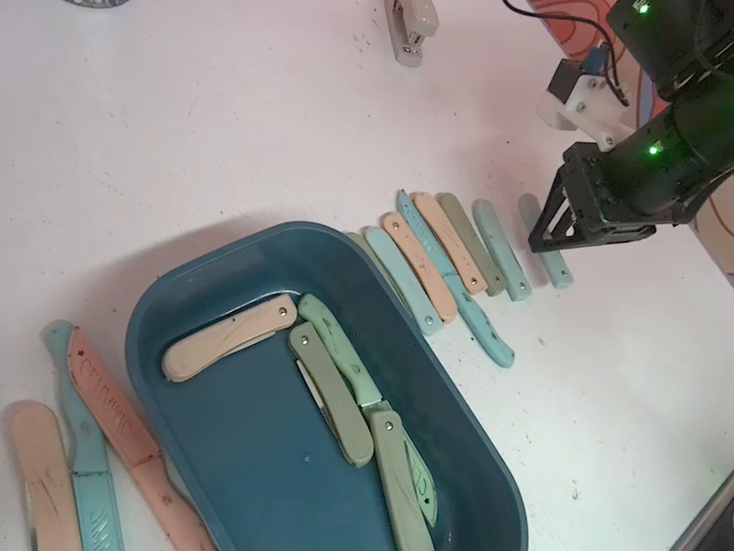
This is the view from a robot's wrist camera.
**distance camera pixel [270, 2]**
520 millimetres

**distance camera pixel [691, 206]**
386 millimetres

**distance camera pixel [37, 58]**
378 millimetres

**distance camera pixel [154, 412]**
252 millimetres

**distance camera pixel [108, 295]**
321 millimetres

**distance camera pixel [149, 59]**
423 millimetres

